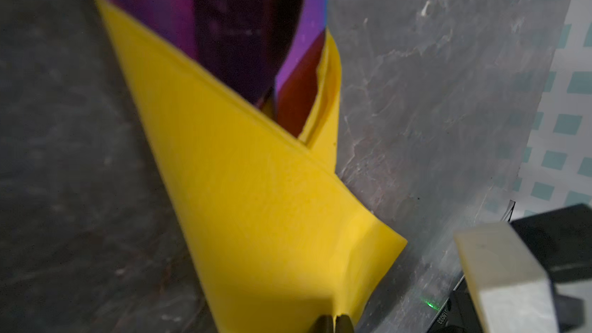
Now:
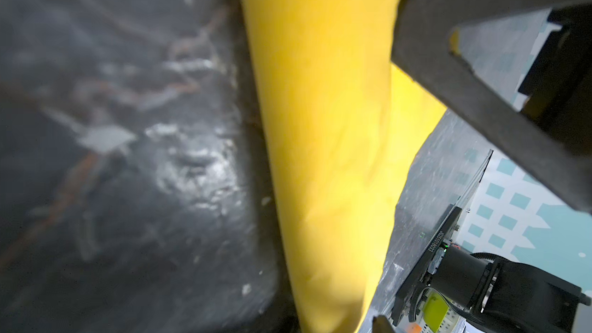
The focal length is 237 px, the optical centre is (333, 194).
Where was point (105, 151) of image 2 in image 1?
out of view
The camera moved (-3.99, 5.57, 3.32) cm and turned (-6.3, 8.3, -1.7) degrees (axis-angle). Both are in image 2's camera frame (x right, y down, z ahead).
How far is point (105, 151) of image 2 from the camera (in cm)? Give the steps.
Match in image 1: out of view, so can't triangulate
Estimated depth ≈ 3.3 cm
